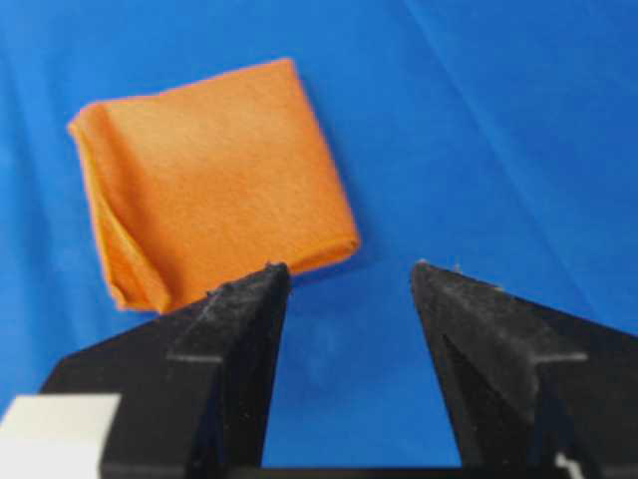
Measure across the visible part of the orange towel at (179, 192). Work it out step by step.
Real span ≈ 13.7 cm
Edges: (92, 218), (328, 149)
Apparent span = √((328 - 92)² + (218 - 149)²) = 246 px
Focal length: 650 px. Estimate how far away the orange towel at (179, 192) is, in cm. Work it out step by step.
Depth = focal length × real span / apparent span = 650 × 13.7 / 246 = 36.2 cm
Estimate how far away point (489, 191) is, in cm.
38.3
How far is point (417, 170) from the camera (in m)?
0.390
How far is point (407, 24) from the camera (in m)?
0.449
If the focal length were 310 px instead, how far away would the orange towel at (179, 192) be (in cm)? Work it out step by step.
Depth = focal length × real span / apparent span = 310 × 13.7 / 246 = 17.3 cm
